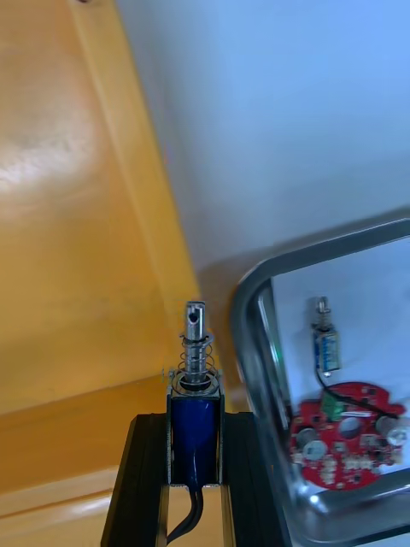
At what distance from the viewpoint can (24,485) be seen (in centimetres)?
18.2

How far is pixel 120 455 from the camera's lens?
0.601ft

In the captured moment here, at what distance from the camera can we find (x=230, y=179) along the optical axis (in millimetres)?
202

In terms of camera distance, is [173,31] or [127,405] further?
[127,405]

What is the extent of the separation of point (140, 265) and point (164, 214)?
0.264 ft

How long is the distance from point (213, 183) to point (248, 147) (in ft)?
0.095

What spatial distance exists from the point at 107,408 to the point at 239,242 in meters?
0.140

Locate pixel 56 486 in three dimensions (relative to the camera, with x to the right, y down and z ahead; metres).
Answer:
(-0.076, 0.120, 0.180)

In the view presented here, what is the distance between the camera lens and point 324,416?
251 mm

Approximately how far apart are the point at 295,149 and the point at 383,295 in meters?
0.118

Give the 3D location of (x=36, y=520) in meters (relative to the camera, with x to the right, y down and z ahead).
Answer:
(-0.091, 0.145, 0.188)

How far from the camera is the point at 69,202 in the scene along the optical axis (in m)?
0.198

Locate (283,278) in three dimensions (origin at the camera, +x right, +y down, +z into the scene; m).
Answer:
(0.056, 0.008, 0.219)

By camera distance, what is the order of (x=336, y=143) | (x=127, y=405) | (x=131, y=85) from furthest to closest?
(x=127, y=405)
(x=336, y=143)
(x=131, y=85)

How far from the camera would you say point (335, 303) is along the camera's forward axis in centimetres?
22.8

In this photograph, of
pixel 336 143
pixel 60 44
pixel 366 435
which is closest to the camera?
pixel 60 44

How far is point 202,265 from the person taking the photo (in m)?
0.217

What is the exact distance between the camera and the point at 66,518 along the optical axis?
189 millimetres

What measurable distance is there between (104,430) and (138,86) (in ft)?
0.621

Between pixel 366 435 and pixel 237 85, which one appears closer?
pixel 237 85

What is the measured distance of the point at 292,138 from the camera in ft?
0.647

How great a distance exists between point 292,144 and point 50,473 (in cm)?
23.3

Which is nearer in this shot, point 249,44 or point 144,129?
point 144,129
